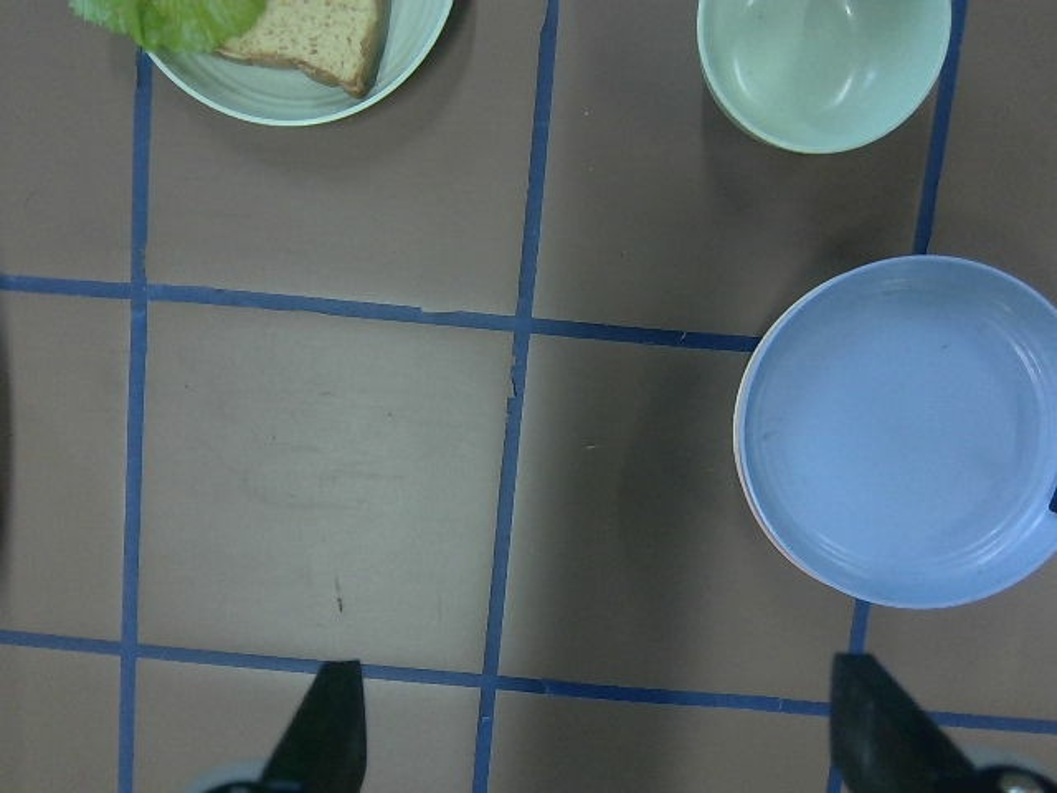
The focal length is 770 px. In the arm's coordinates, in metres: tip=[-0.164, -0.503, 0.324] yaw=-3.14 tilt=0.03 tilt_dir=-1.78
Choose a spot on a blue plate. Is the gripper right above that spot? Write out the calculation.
Blue plate: pixel (897, 408)
Where the gripper would land: (553, 444)
Gap right in the picture ≈ 0.218 m
Gap up in the picture ≈ 0.019 m
Picture right, in the arm's axes = (cos(yaw), sin(yaw)) = (cos(-3.14), sin(-3.14)) = (-1.000, -0.002)
Picture up, in the arm's axes = (-sin(yaw), cos(yaw)) = (0.002, -1.000)
Move = gap right · picture right + gap up · picture up = 0.218 · (-1.000, -0.002) + 0.019 · (0.002, -1.000) = (-0.218, -0.019) m
New position = tip + move = (-0.164, -0.503) + (-0.218, -0.019) = (-0.382, -0.522) m
Length of the move = √((-0.218)² + (-0.019)²) = 0.219 m
Lined up (within 0.02 m)? 0.219 ≥ 0.02, so no
